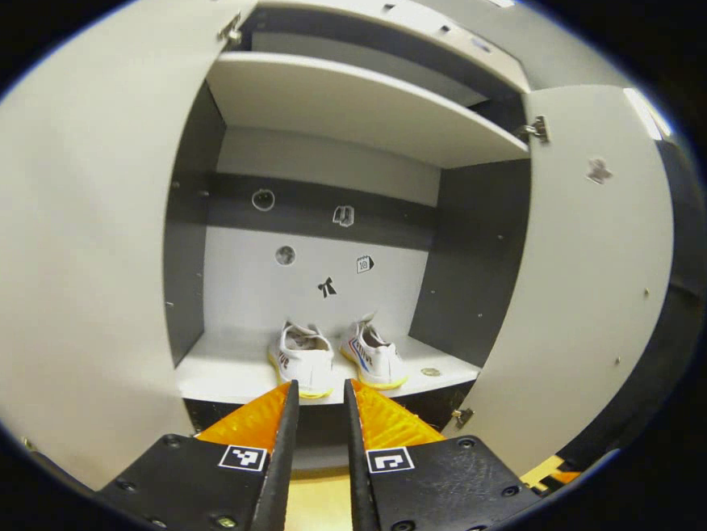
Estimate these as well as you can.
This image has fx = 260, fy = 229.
How far is the spot at pixel (257, 433) from me, looking through this camera? Use a full sentence. The spot at pixel (257, 433) is at a depth of 3 in.
For the spot at pixel (310, 460) and the spot at pixel (437, 171), which is farther from the camera? Use a full sentence. In this photo, of the spot at pixel (310, 460) and the spot at pixel (437, 171), the more distant one is the spot at pixel (437, 171).
Which is at less depth: the spot at pixel (211, 262) or the spot at pixel (127, 316)? Use a full sentence. Out of the spot at pixel (211, 262) and the spot at pixel (127, 316), closest to the camera is the spot at pixel (127, 316).
Find out if the spot at pixel (357, 428) is farther than 9 in from the camera
Answer yes or no. No.
How far is the spot at pixel (341, 208) from where the picture was taken? Use a full sentence. The camera is separated from the spot at pixel (341, 208) by 21 in.
what is distance between the spot at pixel (211, 262) and the spot at pixel (310, 460)
Use a full sentence. The real-world distance between the spot at pixel (211, 262) and the spot at pixel (310, 460) is approximately 19 in.
Measure the spot at pixel (437, 171) to the spot at pixel (257, 433), straight line. Use a full sentence. The straight-line distance between the spot at pixel (437, 171) and the spot at pixel (257, 433) is 25 in.
